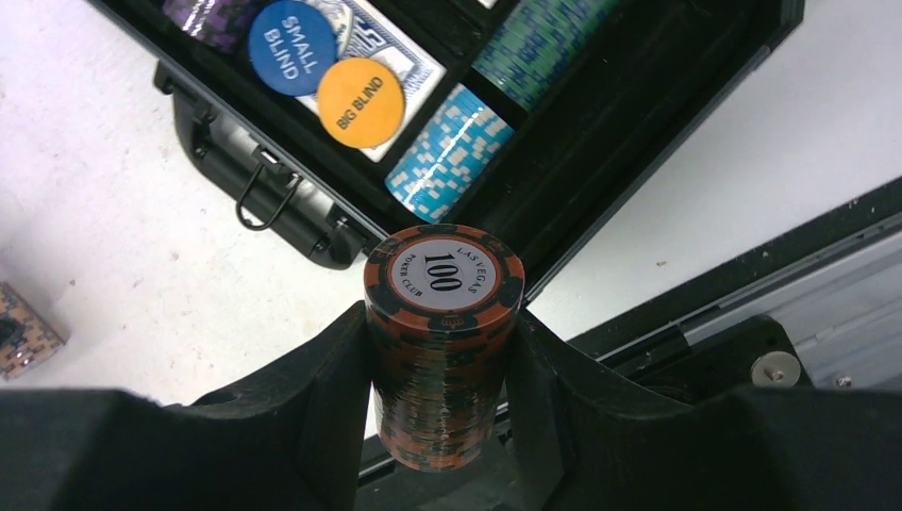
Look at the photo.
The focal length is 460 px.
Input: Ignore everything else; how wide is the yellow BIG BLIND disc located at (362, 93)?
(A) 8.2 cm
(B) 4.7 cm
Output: B
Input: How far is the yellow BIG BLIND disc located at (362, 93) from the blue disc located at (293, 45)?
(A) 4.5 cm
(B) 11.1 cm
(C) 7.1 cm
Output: A
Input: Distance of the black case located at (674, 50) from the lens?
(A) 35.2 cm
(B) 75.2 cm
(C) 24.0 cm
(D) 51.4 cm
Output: C
